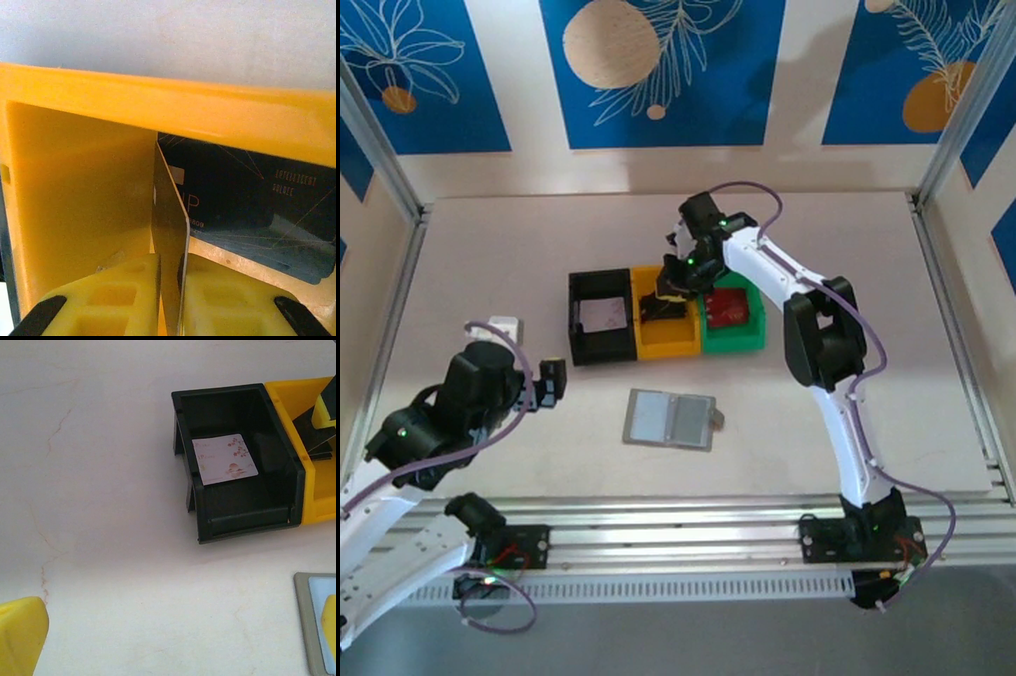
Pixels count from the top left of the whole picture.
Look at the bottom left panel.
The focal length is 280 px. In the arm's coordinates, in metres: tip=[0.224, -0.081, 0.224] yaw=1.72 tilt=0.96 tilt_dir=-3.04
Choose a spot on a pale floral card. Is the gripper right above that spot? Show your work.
Pale floral card: at (225, 459)
Where the gripper would land: (171, 643)
Error right in the image ≈ 0.072 m
Error up in the image ≈ 0.224 m
Image right, in the arm's axes = (cos(yaw), sin(yaw)) = (cos(1.72), sin(1.72)) = (-0.149, 0.989)
Image up, in the arm's axes = (-sin(yaw), cos(yaw)) = (-0.989, -0.149)
Move = error right * image right + error up * image up = 0.072 * (-0.149, 0.989) + 0.224 * (-0.989, -0.149) = (-0.232, 0.038) m
Target = tip + move = (0.224, -0.081) + (-0.232, 0.038) = (-0.008, -0.043) m
Length of the move = sqrt((-0.232)^2 + 0.038^2) = 0.235 m
Lined up (within 0.02 m)? 0.235 >= 0.02, so no
